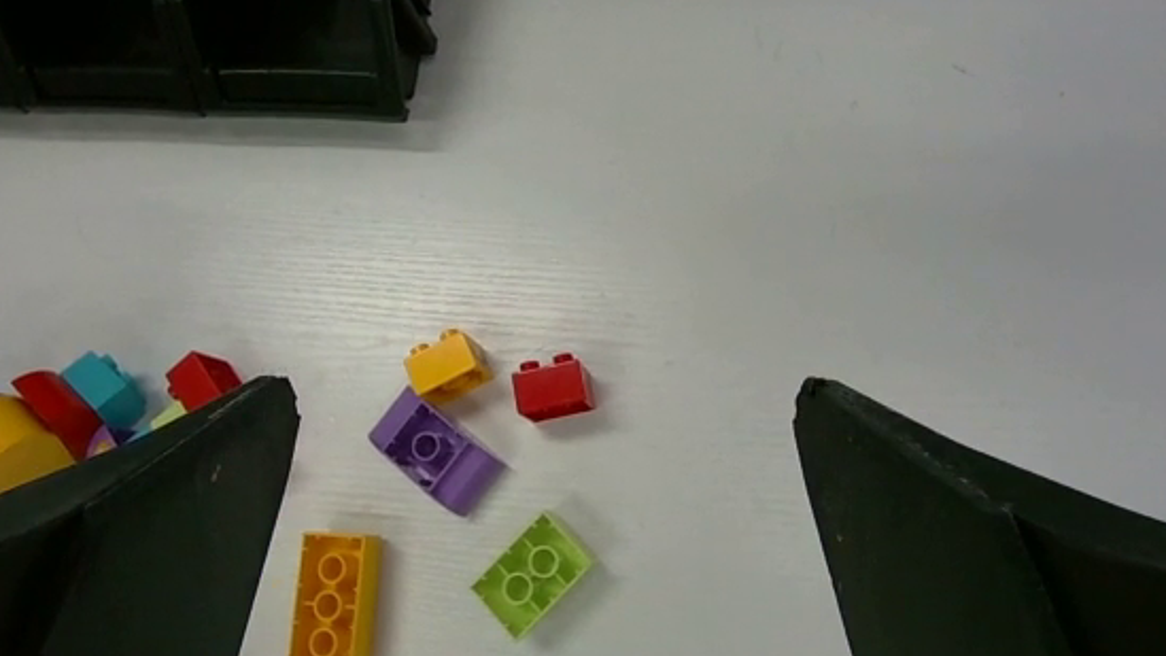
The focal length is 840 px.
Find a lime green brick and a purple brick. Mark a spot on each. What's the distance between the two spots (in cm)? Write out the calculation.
Lime green brick: at (544, 563), depth ≈ 36.6 cm
Purple brick: at (451, 468), depth ≈ 38.5 cm
Offset across the image ≈ 5.7 cm
Depth offset = 38.5 - 36.6 = 1.9 cm
Straight-line distance = √(offset across the image² + depth offset²) = √(5.7² + 1.9²) = 6.0 cm
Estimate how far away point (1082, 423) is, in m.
0.355
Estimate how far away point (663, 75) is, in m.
0.444
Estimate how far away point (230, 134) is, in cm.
48.9
